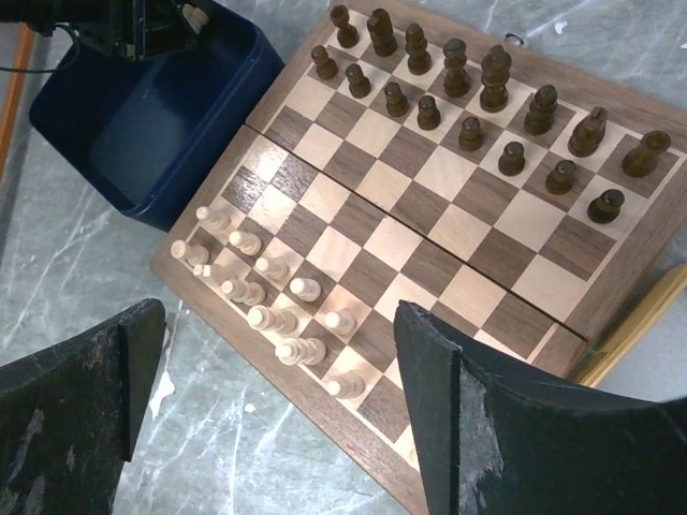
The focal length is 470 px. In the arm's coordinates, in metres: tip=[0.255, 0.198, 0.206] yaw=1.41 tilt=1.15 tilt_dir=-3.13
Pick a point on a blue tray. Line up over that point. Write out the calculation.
Blue tray: at (141, 120)
Spot straight below the gripper: (384, 345)
Gap right in the image ~ -0.232 m
Gap up in the image ~ 0.224 m
Image right, in the arm's axes = (cos(yaw), sin(yaw)) = (cos(1.41), sin(1.41)) = (0.160, 0.987)
Image up, in the arm's axes = (-sin(yaw), cos(yaw)) = (-0.987, 0.160)
Move = gap right * image right + gap up * image up = -0.232 * (0.160, 0.987) + 0.224 * (-0.987, 0.160) = (-0.258, -0.193) m
New position = tip + move = (0.255, 0.198) + (-0.258, -0.193) = (-0.003, 0.005) m
Length of the move = sqrt((-0.258)**2 + (-0.193)**2) = 0.322 m
Lined up already (within 0.02 m)? 0.322 >= 0.02, so no
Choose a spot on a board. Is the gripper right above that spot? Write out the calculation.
Board: at (570, 262)
Spot straight below the gripper: (384, 345)
Gap right in the image ~ 0.114 m
Gap up in the image ~ 0.045 m
Image right, in the arm's axes = (cos(yaw), sin(yaw)) = (cos(1.41), sin(1.41)) = (0.160, 0.987)
Image up, in the arm's axes = (-sin(yaw), cos(yaw)) = (-0.987, 0.160)
Move = gap right * image right + gap up * image up = 0.114 * (0.160, 0.987) + 0.045 * (-0.987, 0.160) = (-0.026, 0.120) m
New position = tip + move = (0.255, 0.198) + (-0.026, 0.120) = (0.229, 0.318) m
Length of the move = sqrt((-0.026)**2 + 0.120**2) = 0.123 m
Lined up (within 0.02 m)? 0.123 >= 0.02, so no
